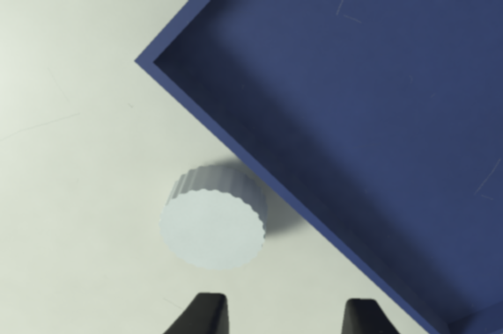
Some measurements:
Q1. If you want to line up with the tray @ column 397, row 139, is it a left or a right move?
A1. right

Q2. If you want to line up with the spot at pixel column 85, row 70, is it a left or a right move?
A2. left

Q3. If you want to line up with the spot at pixel column 417, row 327, is it a left or a right move?
A3. right

Q4. How far forward, along the gripper's axis, is the tray @ column 397, row 139 from the tips of the jaws (centimeters)? Just the number.
A4. 9.0

